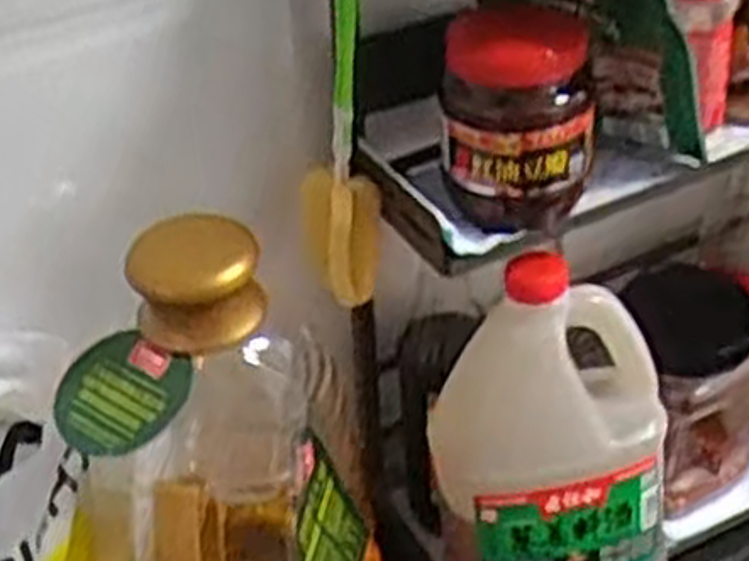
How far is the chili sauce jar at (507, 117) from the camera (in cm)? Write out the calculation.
Edges: (517, 3), (517, 233)
Real size ≈ 12.4 cm
Size in pixels = 233 − 3 = 230 px
Focal length ≈ 1240 px
Distance from the camera = focal length × real size ÷ size in pixels = 1240 × 12.4 ÷ 230 = 66.9 cm
